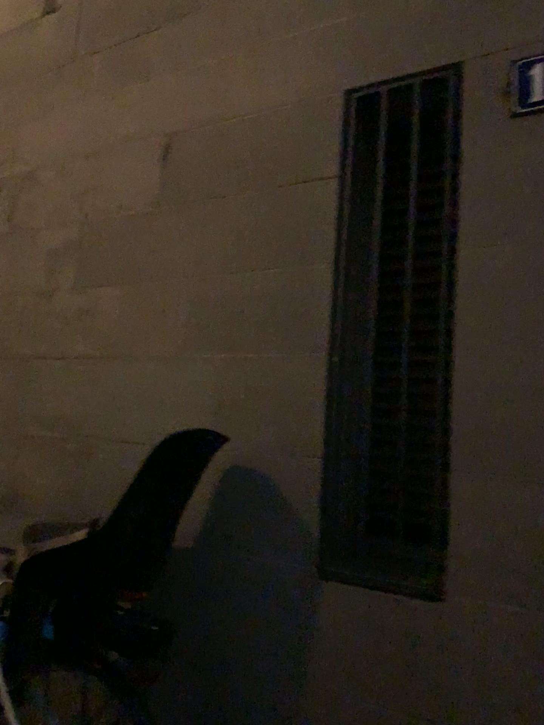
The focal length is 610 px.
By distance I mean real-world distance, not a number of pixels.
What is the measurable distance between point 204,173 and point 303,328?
2.31 feet

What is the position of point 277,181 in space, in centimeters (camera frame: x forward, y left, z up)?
(193, -2, 55)

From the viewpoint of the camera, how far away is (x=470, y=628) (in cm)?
143

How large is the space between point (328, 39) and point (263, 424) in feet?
3.97

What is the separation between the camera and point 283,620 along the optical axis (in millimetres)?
1677

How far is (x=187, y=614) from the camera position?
1.84m

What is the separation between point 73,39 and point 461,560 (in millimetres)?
2504

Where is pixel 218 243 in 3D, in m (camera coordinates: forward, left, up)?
(2.01, 0.17, 0.37)

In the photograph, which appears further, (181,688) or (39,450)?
(39,450)

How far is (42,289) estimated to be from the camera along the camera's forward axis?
2441 millimetres

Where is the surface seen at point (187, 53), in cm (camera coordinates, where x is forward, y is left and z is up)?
(221, 31, 110)

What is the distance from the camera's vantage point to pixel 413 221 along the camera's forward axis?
6.46 ft

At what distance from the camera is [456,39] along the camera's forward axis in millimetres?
1677

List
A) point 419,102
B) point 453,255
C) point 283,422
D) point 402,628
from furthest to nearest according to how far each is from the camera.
point 419,102
point 283,422
point 453,255
point 402,628

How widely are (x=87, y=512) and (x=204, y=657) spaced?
0.65m

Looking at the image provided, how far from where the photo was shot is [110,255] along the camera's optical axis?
2264 mm

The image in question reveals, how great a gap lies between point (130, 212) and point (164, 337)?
0.53 m

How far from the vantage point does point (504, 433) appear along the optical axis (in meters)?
1.45

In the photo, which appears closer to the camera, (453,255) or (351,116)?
(453,255)

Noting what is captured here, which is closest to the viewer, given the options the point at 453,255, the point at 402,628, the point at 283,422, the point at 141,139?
the point at 402,628

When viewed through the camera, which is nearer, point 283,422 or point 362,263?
point 283,422

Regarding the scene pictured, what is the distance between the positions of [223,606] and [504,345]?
108 centimetres

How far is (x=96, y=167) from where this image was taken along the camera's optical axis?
239cm
